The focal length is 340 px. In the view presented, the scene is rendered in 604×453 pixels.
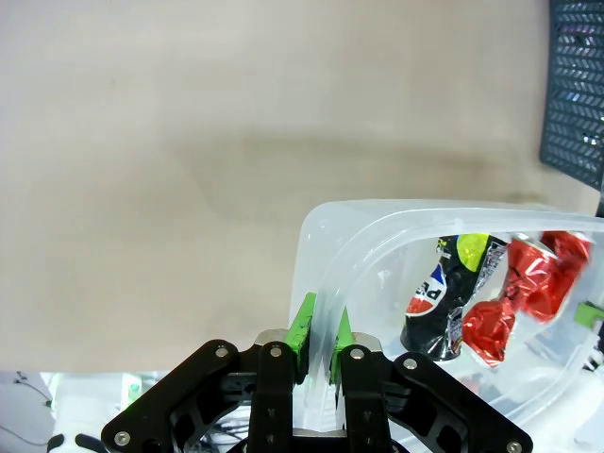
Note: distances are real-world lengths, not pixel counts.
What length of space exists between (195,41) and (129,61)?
62 millimetres

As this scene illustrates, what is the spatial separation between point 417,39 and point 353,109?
0.114m

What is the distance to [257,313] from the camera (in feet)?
1.289

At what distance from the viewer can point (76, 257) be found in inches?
11.76

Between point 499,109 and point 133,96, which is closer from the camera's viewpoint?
point 133,96

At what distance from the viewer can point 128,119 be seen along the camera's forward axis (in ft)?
0.881

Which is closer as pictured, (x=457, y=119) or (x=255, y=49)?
(x=255, y=49)

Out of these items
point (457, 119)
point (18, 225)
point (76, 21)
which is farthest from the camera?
point (457, 119)

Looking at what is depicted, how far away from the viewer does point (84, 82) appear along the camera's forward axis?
0.241m

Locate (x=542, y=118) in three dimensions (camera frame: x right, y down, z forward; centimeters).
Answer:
(37.7, -17.7, 42.3)

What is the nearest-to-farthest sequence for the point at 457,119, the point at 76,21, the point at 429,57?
the point at 76,21 → the point at 429,57 → the point at 457,119

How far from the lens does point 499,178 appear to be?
1.439 feet

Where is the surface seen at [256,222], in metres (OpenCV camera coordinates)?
(-0.046, -0.009, 0.347)

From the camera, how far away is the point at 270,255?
1.206 ft

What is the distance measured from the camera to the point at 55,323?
0.316 metres

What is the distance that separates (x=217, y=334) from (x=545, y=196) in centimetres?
57.0

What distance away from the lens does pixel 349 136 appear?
34.1 centimetres

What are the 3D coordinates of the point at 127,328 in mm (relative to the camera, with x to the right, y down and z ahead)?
(-200, 112, 349)

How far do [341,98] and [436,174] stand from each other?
15.9 cm

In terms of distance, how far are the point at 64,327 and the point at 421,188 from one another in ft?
1.508

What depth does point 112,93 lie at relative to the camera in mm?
255

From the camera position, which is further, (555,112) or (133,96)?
(555,112)

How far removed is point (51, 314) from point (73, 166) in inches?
7.02
